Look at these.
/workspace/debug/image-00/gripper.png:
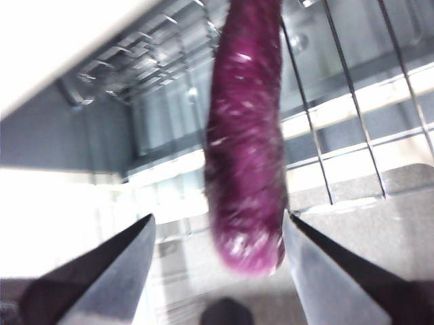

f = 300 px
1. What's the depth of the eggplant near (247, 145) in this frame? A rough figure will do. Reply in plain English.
0.13 meters, roughly.
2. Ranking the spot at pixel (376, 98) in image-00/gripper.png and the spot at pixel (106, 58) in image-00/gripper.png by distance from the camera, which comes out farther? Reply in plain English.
The spot at pixel (106, 58) in image-00/gripper.png, by depth.
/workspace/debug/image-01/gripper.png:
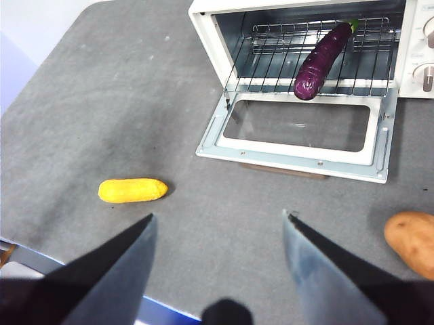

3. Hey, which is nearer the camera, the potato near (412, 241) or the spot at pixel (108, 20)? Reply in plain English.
The potato near (412, 241) is closer to the camera.
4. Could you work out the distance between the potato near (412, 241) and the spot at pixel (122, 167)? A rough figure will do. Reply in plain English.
Roughly 0.50 meters in a straight line.
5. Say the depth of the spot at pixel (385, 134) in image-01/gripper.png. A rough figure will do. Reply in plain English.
About 0.45 meters.
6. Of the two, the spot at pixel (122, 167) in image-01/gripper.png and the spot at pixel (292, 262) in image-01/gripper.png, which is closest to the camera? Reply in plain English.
The closer one is the spot at pixel (292, 262) in image-01/gripper.png.
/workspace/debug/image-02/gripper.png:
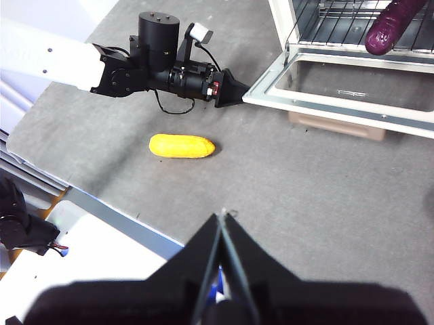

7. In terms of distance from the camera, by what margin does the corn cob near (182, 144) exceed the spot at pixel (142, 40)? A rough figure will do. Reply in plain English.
0.09 meters farther.
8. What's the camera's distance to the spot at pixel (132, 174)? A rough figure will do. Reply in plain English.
Around 0.60 meters.
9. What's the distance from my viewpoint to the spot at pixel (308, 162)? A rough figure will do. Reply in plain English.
0.48 meters, roughly.
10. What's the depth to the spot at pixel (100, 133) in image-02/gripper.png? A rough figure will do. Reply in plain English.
Estimated at 0.69 meters.
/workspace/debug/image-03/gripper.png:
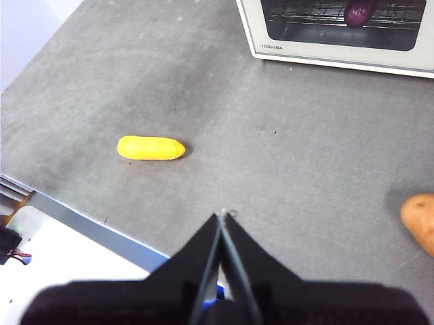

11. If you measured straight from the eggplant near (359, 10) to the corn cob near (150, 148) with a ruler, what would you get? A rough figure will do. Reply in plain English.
I'd say 0.38 meters.
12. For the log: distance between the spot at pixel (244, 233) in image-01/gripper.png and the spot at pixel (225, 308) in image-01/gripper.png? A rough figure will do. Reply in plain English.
It's about 0.11 meters.
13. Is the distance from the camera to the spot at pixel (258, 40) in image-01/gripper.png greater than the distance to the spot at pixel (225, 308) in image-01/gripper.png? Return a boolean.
true
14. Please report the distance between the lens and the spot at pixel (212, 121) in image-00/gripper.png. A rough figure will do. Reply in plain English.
About 0.13 meters from the camera.
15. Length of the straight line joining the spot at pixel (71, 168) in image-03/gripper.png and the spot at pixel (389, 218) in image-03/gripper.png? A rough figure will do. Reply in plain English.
Looks like 0.57 meters.
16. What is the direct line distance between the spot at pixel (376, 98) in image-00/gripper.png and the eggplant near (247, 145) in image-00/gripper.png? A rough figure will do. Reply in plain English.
Close to 0.12 meters.
